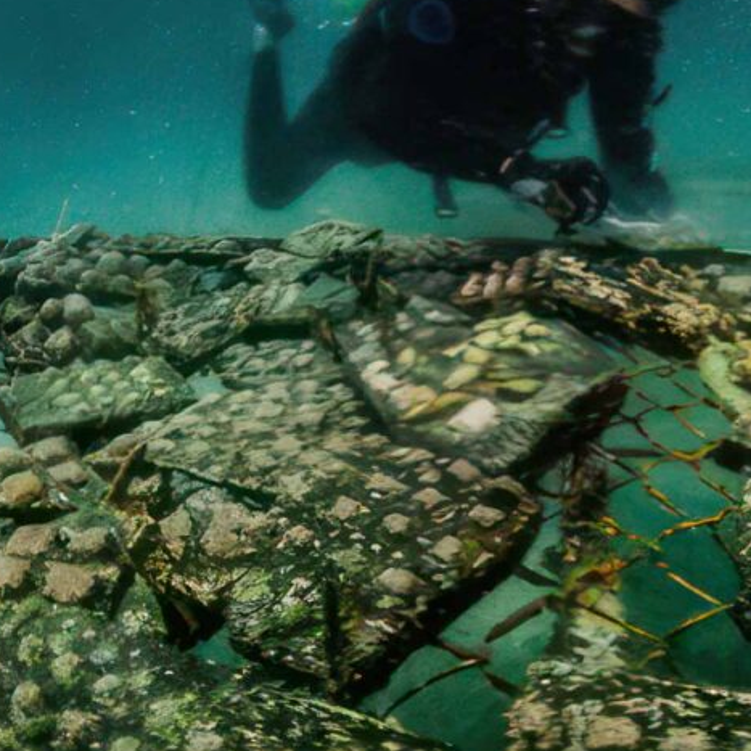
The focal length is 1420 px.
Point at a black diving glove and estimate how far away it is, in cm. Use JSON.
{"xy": [560, 188], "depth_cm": 256.1}
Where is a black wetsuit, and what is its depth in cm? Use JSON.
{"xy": [481, 63], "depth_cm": 249.4}
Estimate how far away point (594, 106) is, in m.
2.525
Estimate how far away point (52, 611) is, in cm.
235.5
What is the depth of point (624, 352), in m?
2.533
